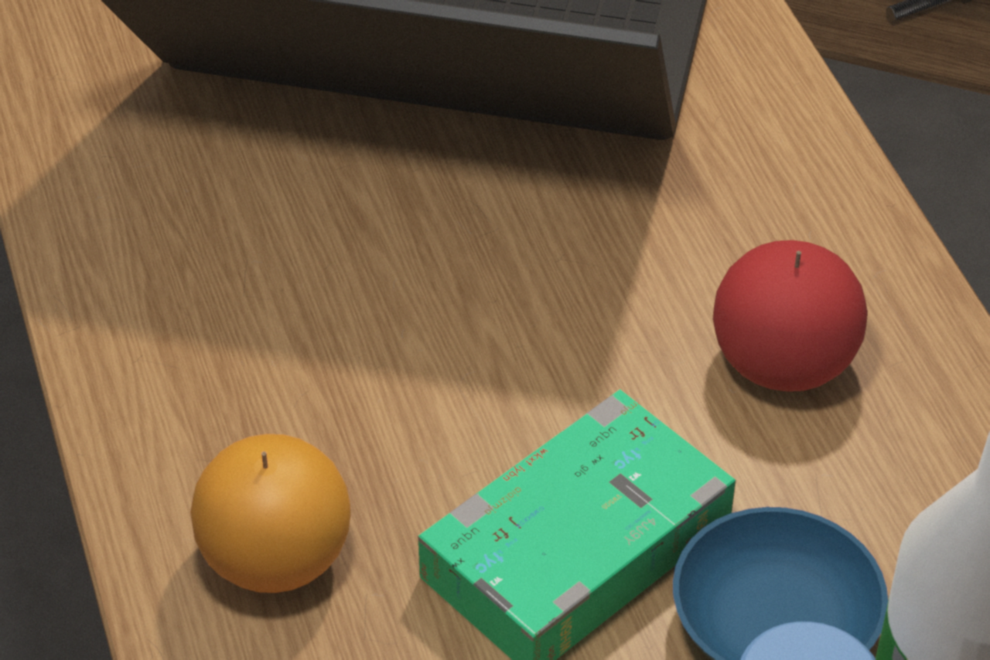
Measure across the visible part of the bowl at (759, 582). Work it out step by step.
Physical span ≈ 10.3 cm
Opposite edges: (673, 589), (882, 573)
Span in the image = √((882 − 673)² + (589 − 573)²) = 210 px
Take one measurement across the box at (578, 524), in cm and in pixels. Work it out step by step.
Physical span ≈ 14.5 cm
Opposite edges: (463, 616), (686, 440)
Span in the image = √((686 − 463)² + (616 − 440)²) = 284 px
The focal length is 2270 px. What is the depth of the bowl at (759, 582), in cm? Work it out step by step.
Depth = focal length × physical span ÷ span in the image = 2270 × 10.3 ÷ 210 = 111.3 cm
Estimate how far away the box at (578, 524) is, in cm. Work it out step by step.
Depth = focal length × physical span ÷ span in the image = 2270 × 14.5 ÷ 284 = 115.9 cm
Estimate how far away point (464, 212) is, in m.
1.314
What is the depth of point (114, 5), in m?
1.270
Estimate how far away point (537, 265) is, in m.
1.286
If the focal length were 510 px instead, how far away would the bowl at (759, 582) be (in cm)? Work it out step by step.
Depth = focal length × physical span ÷ span in the image = 510 × 10.3 ÷ 210 = 25.0 cm
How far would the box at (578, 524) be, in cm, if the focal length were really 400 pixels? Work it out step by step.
Depth = focal length × physical span ÷ span in the image = 400 × 14.5 ÷ 284 = 20.4 cm
